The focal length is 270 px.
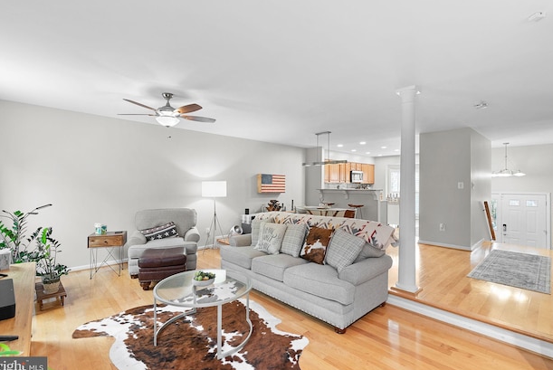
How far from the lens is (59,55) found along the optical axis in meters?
2.46

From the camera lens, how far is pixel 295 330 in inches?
103

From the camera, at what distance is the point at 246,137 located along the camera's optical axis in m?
6.58

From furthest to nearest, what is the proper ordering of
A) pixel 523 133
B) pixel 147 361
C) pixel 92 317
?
pixel 523 133, pixel 92 317, pixel 147 361

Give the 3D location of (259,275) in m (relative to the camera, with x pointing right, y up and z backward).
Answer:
(-0.21, -1.11, -3.38)

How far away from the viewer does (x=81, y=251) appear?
4.38 metres

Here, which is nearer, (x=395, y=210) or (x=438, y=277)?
(x=438, y=277)

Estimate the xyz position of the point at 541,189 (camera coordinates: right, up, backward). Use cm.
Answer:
(695, -12, -725)

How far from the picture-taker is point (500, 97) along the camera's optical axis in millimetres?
3548

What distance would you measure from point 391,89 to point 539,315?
281 cm

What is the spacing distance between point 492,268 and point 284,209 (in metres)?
4.61

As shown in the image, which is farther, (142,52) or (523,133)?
(523,133)

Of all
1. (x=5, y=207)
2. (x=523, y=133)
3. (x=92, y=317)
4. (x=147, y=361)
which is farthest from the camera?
(x=523, y=133)

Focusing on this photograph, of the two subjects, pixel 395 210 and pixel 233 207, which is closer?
pixel 233 207

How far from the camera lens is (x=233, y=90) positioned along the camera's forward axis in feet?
11.1

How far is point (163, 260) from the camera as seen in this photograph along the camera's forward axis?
3.59 metres

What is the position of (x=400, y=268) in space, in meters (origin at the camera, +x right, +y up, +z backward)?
(1.51, -1.01, -3.36)

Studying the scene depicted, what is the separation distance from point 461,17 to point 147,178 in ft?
16.3

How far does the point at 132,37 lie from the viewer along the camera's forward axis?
2.16 metres

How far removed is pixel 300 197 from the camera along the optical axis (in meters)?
8.13

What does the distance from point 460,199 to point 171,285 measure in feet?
18.2

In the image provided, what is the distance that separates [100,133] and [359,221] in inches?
170

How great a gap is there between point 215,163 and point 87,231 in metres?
2.69
